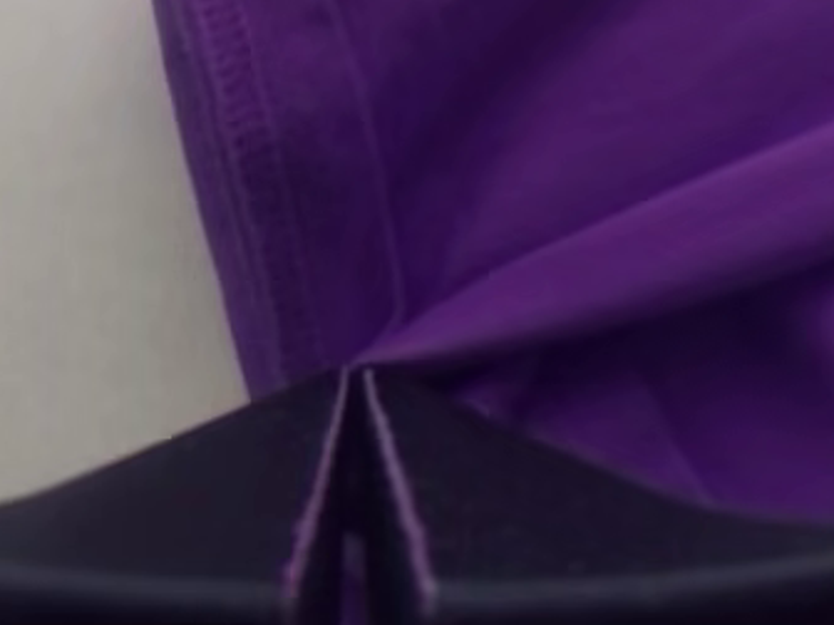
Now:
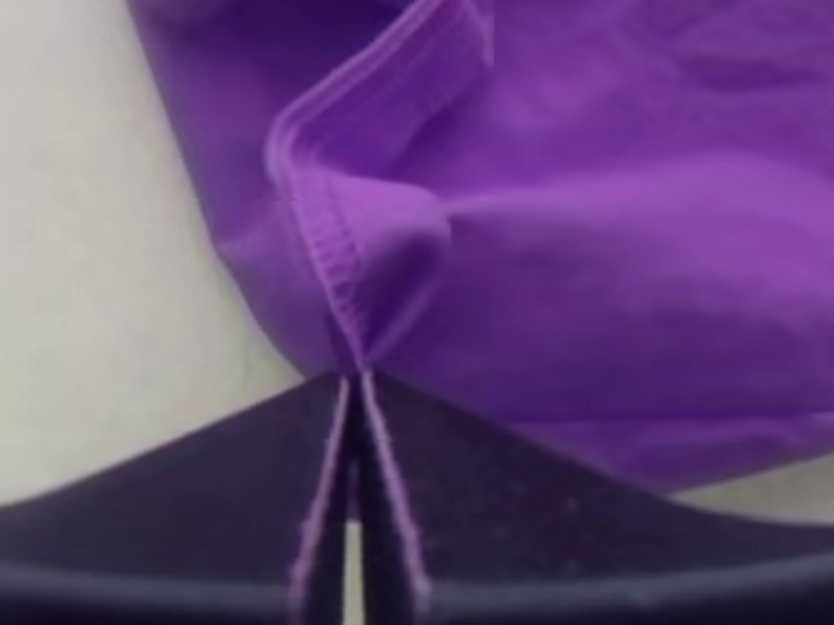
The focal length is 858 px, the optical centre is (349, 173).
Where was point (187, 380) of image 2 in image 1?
out of view
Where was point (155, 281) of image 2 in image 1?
out of view
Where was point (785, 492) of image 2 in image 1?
out of view
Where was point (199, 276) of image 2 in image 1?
out of view
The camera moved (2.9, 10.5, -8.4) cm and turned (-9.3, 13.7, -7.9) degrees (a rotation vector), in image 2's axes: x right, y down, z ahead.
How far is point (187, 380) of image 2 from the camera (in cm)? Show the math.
Match in image 1: out of view, so can't triangulate
Depth by eye ≈ 17.2 cm
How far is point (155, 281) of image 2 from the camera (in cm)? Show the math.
Match in image 1: out of view, so can't triangulate
Depth by eye ≈ 17.6 cm
